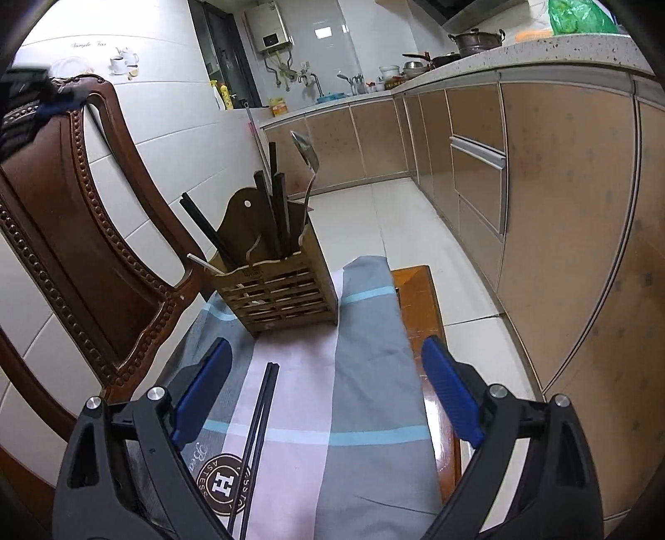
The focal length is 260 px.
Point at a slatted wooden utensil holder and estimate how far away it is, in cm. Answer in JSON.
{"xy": [269, 293], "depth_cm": 32.5}
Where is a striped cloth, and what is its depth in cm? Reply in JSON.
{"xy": [347, 467], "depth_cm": 18.4}
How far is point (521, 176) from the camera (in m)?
0.45
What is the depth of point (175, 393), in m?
0.07
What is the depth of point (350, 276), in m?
0.43
